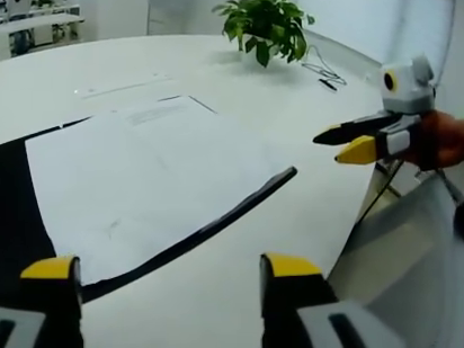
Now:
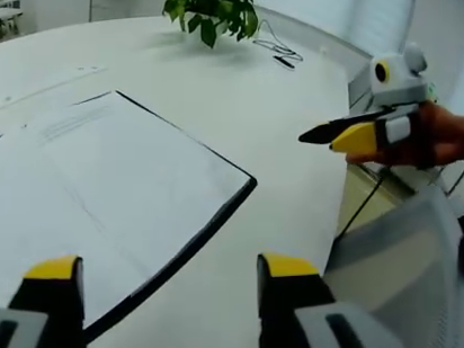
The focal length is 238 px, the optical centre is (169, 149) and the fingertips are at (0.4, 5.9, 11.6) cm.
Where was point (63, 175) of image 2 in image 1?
[152, 149]
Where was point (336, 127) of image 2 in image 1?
[347, 130]
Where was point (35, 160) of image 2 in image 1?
[126, 137]
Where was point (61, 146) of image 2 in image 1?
[149, 131]
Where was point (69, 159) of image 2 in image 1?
[156, 139]
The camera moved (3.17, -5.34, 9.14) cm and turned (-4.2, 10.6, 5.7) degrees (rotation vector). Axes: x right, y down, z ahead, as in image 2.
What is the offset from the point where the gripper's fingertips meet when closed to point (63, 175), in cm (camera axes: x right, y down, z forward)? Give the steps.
Match in image 1: (152, 149)
Lens distortion: too large to triangulate
Estimated depth ~ 26.7 cm
Right of the camera ~ -12.9 cm
Down from the camera ~ 3.1 cm
From the fingertips = (right, down, depth) - fingertips = (-12.9, 3.1, 26.7) - (0.4, 5.9, 11.6) = (-13.3, -2.8, 15.1) cm
Would closing now pinch that exact spot? no
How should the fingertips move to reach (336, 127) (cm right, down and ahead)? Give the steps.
Match in image 1: (347, 130)
Lens distortion: too large to triangulate
Estimated depth ~ 24.3 cm
Right of the camera ~ 20.8 cm
Down from the camera ~ -2.7 cm
From the fingertips = (right, down, depth) - fingertips = (20.8, -2.7, 24.3) - (0.4, 5.9, 11.6) = (20.4, -8.6, 12.7) cm
Would closing now pinch that exact spot? no
